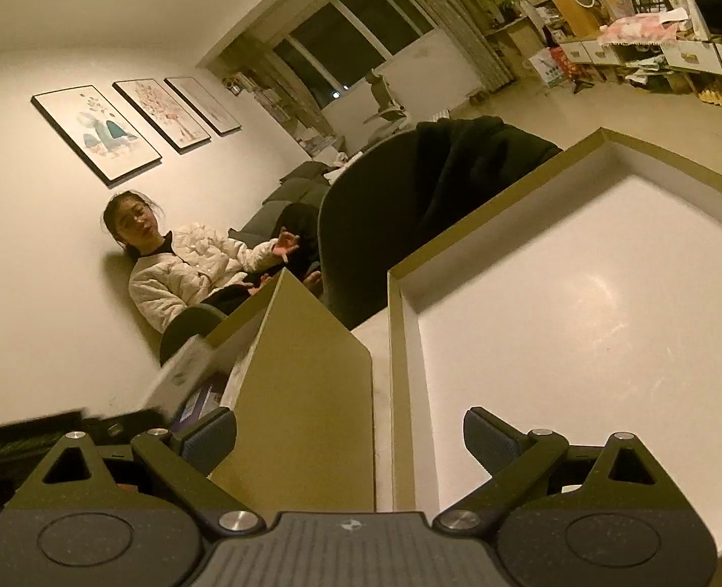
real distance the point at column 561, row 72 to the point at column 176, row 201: 3.29m
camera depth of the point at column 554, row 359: 0.20m
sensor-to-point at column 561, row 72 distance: 2.63m
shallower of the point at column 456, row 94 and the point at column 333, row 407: the point at column 333, row 407
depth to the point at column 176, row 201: 1.67m
